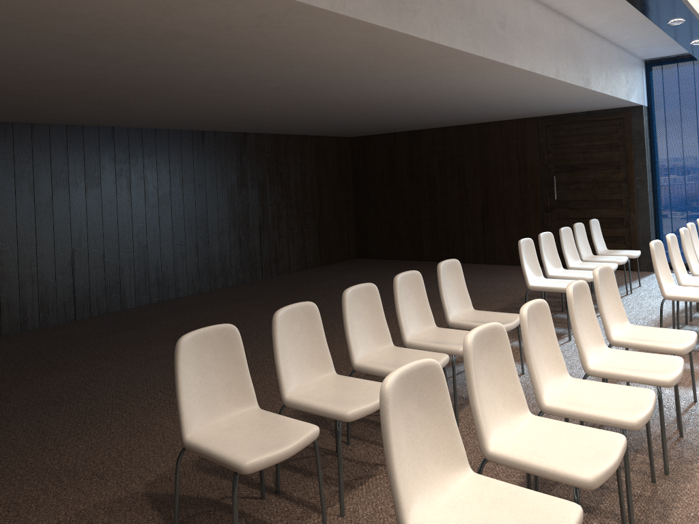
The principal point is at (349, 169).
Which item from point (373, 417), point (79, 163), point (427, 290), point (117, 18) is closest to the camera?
point (117, 18)

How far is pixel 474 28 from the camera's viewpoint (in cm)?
450

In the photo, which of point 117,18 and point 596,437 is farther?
point 117,18

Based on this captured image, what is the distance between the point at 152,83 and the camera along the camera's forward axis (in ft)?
16.4

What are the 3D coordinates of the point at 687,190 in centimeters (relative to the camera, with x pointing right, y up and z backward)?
(490, -30, -866)

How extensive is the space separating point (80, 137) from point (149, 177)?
1108 millimetres

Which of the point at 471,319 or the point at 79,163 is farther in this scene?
the point at 79,163

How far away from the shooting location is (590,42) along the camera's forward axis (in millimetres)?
6888

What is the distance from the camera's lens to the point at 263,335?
6.25 metres

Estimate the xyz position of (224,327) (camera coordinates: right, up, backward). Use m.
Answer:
(-0.61, -0.77, -2.91)

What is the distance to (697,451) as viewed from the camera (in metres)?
3.24

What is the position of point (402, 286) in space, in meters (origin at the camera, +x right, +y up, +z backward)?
(0.37, -0.82, -4.18)

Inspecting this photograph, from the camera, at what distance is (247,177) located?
9.89 meters

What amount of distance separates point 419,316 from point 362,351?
71 cm

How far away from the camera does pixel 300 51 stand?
4080 mm

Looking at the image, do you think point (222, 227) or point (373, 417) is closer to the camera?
point (373, 417)

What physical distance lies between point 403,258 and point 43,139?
21.8ft

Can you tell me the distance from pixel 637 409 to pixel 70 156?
6.96 m

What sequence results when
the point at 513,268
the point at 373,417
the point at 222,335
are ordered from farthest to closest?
the point at 513,268 → the point at 373,417 → the point at 222,335

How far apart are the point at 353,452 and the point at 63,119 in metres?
5.36

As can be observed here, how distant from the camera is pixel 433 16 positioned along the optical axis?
4013mm

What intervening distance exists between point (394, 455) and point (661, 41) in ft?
24.5

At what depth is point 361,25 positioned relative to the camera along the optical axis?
11.4 feet
